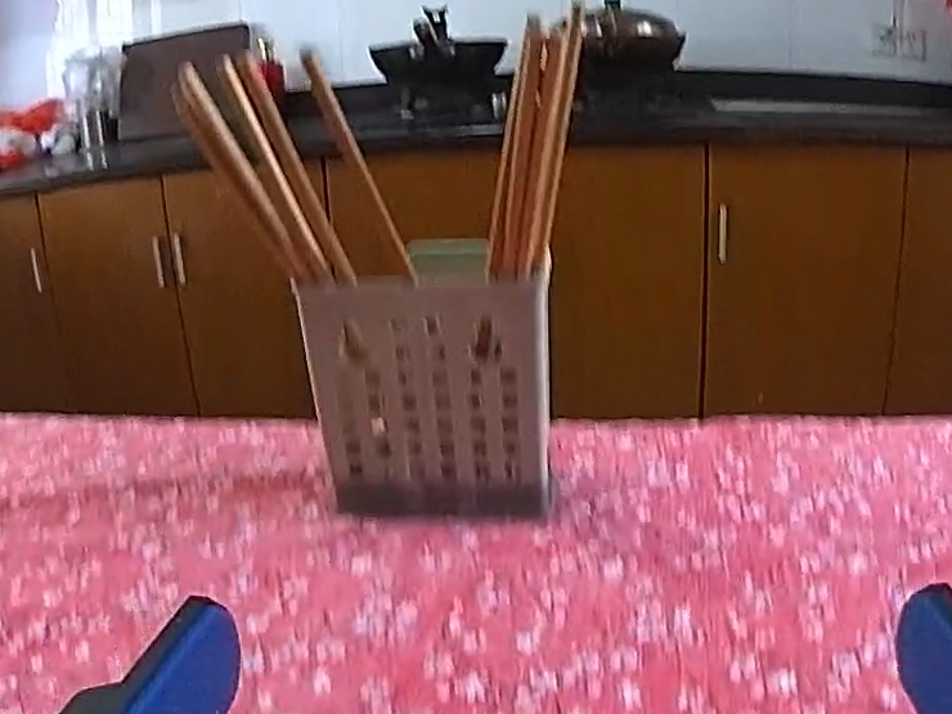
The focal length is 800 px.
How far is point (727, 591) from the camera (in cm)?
38.0
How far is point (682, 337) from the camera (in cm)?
162.2
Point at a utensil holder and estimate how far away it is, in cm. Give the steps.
Position in the image: (431, 378)
Edges: (317, 409), (548, 389)
Apparent span = sqrt((548 - 317)**2 + (409 - 389)**2) = 232 px
Actual span ~ 12.9 cm
Depth = focal length * actual span / apparent span = 800 * 12.9 / 232 = 44.5 cm
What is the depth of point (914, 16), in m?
1.864
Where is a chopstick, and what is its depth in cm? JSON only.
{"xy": [310, 198], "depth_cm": 38.9}
